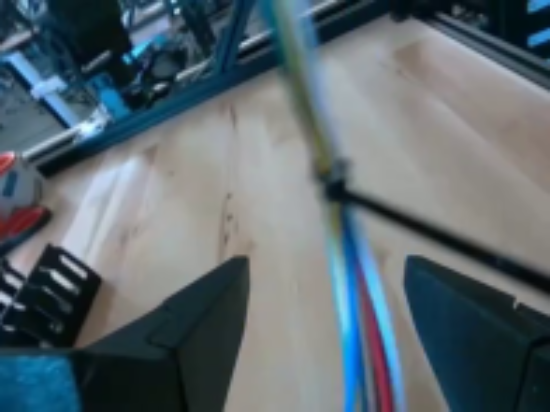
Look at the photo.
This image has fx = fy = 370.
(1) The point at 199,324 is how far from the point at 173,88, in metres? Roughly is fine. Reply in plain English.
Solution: Roughly 0.49 metres.
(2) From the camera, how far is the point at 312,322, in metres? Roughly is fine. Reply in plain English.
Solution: Estimated at 0.18 metres.
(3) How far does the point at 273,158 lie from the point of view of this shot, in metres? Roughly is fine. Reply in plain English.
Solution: The depth is 0.31 metres.
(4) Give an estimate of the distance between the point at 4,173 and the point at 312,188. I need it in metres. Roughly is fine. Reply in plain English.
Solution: Straight line: 0.39 metres.
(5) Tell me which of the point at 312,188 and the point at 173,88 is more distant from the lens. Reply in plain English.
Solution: The point at 173,88, it's more distant.
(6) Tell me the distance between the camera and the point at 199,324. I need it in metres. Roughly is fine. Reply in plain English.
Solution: Its depth is about 0.07 metres.
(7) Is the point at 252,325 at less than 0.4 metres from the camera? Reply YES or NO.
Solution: YES
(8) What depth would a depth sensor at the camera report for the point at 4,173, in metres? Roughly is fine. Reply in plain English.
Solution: That's 0.45 metres.
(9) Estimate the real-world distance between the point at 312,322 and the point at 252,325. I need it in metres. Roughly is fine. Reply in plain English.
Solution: Estimated: 0.03 metres.
